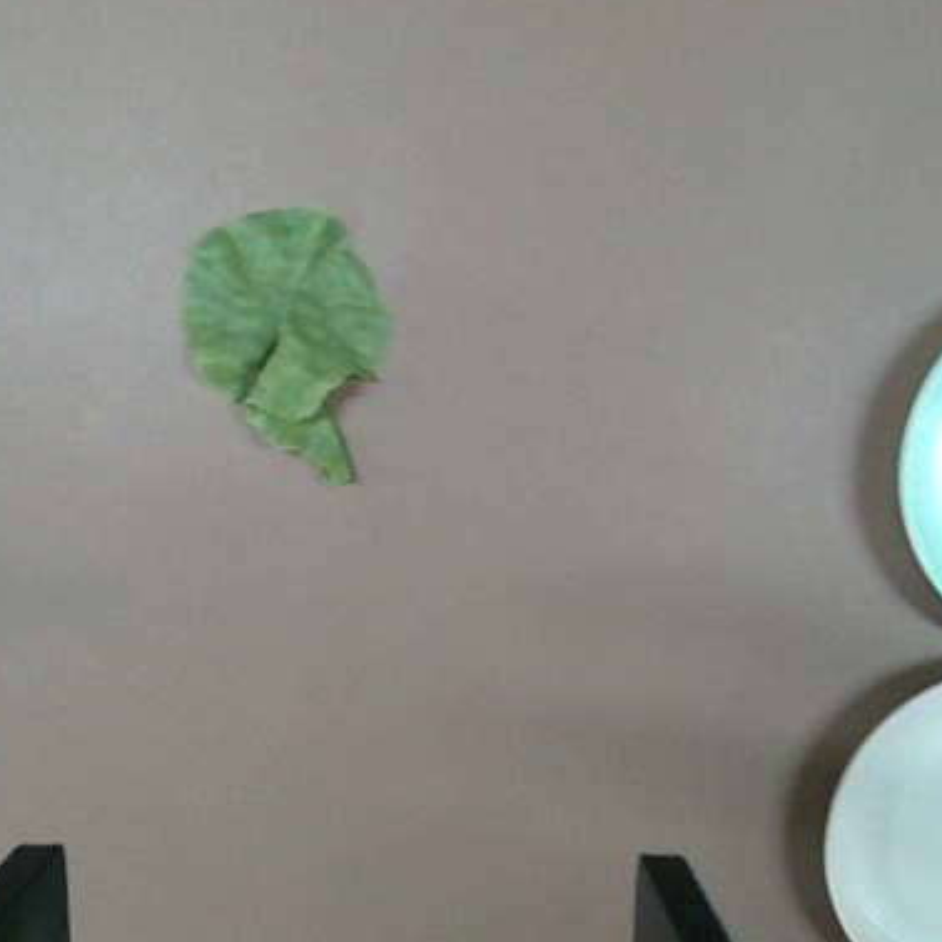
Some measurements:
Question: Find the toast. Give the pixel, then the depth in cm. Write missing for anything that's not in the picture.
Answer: missing

